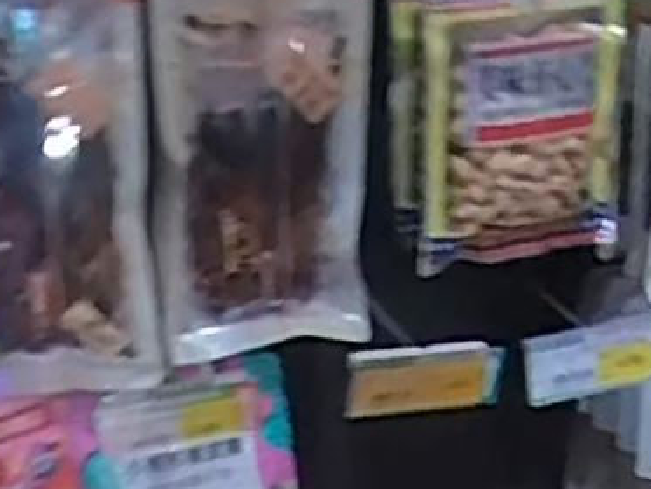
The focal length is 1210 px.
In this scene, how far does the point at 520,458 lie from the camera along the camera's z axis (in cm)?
113.8

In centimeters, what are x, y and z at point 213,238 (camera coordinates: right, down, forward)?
(-7.2, -0.4, 77.4)

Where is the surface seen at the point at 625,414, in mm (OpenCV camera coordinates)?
(224, 127, 907)

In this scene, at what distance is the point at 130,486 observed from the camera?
0.803 meters

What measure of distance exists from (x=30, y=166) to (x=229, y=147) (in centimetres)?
12.3

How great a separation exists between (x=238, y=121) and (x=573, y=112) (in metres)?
0.212

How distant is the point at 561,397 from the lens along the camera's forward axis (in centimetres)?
74.9

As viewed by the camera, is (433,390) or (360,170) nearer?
(433,390)

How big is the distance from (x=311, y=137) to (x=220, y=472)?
23.3 cm

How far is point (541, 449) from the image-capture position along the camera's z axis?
3.692ft

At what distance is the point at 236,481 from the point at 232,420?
134mm

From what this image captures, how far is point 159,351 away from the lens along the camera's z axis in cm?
75.5

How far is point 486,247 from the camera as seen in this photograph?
79.0 cm

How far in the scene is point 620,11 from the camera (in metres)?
0.794

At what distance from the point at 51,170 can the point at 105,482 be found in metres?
0.215

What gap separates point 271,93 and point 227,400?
0.195m

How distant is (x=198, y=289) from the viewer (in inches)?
30.70

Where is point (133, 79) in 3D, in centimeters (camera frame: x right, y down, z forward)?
(-11.8, -10.1, 74.4)

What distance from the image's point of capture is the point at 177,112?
754 millimetres

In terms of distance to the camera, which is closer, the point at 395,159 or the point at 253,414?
the point at 253,414
